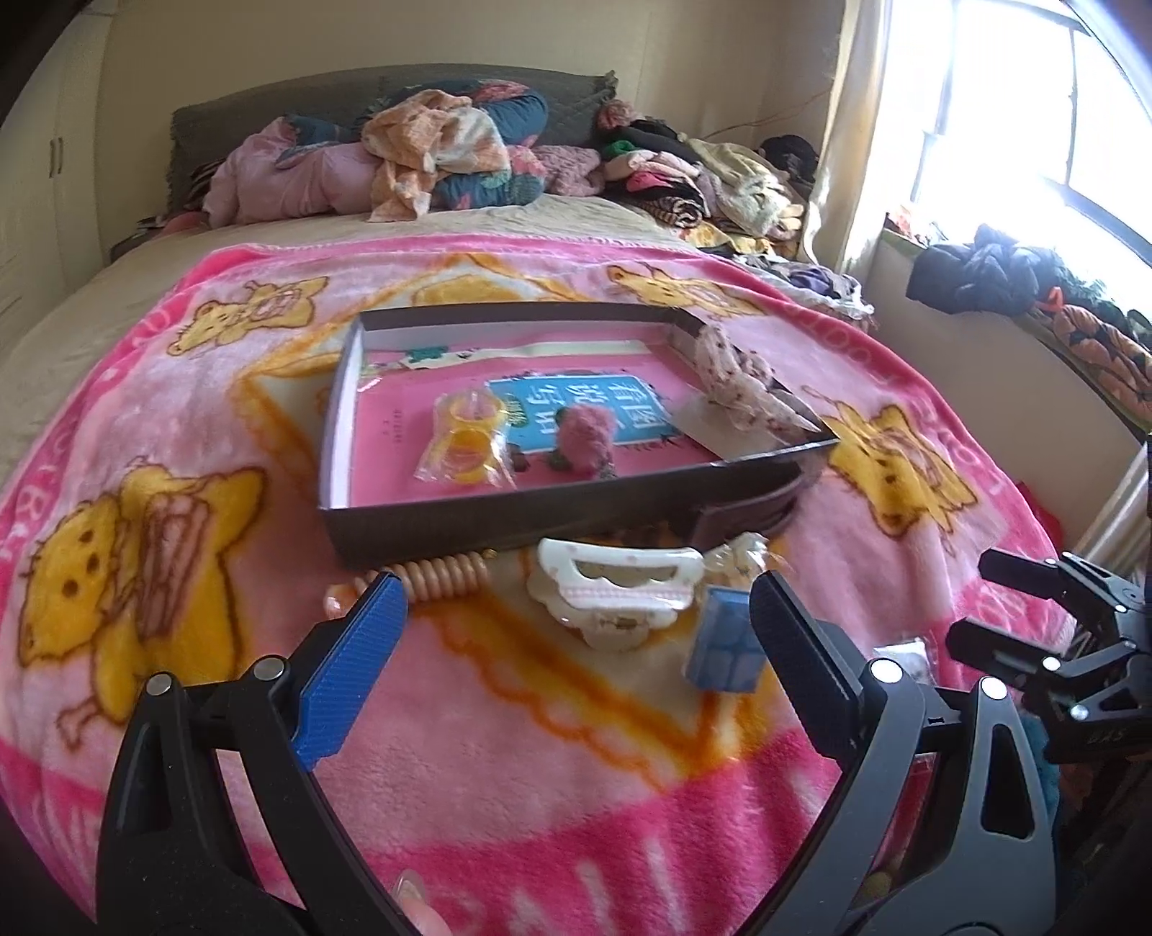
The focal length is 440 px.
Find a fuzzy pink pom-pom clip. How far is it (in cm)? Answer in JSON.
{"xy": [586, 435], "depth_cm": 23.3}
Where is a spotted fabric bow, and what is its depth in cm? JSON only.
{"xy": [736, 379], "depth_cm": 26.6}
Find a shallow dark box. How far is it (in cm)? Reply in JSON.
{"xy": [503, 515], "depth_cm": 18.6}
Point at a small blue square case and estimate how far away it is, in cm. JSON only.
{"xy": [723, 641], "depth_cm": 15.7}
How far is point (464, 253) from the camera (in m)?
0.565
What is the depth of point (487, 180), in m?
1.014
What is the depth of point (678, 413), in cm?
29.8
